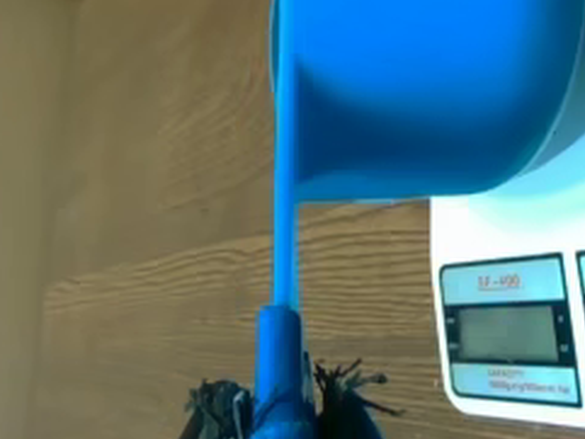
distance camera point (x=144, y=44)
Use inches. Return JSON.
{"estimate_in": 30.1}
Estimate how far from the lens point (x=316, y=231) is. Use inches. Return JSON.
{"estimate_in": 18.5}
Which lies at a shorter distance from the camera: point (x=226, y=42) or point (x=462, y=362)? Return JSON.
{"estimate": "point (x=462, y=362)"}
From the camera's point of view, which is nearer: point (x=452, y=226) or point (x=209, y=435)? Return JSON.
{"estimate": "point (x=209, y=435)"}
